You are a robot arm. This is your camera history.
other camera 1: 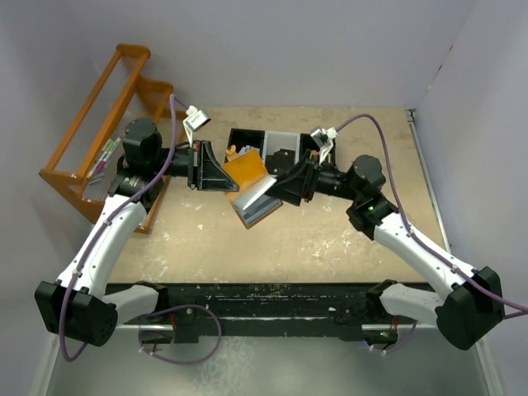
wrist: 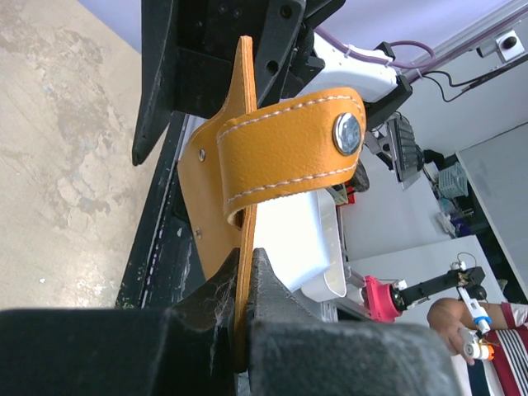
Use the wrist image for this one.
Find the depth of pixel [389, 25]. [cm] 70.4
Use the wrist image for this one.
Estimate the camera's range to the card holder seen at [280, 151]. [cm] 9.1
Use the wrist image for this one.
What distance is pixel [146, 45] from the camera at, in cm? 19.6
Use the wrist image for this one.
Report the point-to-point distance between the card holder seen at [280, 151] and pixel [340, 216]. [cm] 322.1
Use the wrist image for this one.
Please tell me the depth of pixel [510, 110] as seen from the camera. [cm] 266.0
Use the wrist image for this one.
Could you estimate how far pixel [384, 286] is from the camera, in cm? 108.5
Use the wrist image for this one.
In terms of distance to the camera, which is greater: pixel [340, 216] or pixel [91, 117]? pixel [340, 216]
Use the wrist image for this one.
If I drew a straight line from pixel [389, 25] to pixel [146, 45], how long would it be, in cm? 67.8
